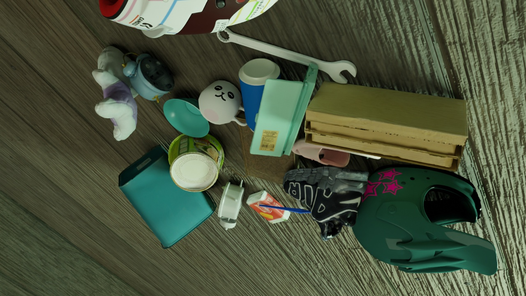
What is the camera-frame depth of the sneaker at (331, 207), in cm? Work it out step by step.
Edges: (282, 185), (367, 184)
Real size parallel to the image plane ≈ 18.4 cm
Size in pixels = √((367 - 282)² + (185 - 184)²) = 85 px
Focal length ≈ 380 px
Depth = focal length · real size / size in pixels = 380 · 18.4 / 85 = 82.3 cm
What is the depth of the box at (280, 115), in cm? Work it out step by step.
Edges: (310, 62), (286, 155)
Real size parallel to the image plane ≈ 18.2 cm
Size in pixels = √((310 - 286)² + (155 - 62)²) = 96 px
Depth = focal length · real size / size in pixels = 380 · 18.2 / 96 = 72.0 cm
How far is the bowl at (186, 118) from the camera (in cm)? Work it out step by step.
Edges: (167, 120), (207, 120)
Real size parallel to the image plane ≈ 9.6 cm
Size in pixels = 207 - 167 = 40 px
Depth = focal length · real size / size in pixels = 380 · 9.6 / 40 = 91.2 cm
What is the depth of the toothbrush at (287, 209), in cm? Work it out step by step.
Edges: (259, 204), (310, 212)
Real size parallel to the image plane ≈ 14.5 cm
Size in pixels = √((310 - 259)² + (212 - 204)²) = 52 px
Depth = focal length · real size / size in pixels = 380 · 14.5 / 52 = 106.0 cm
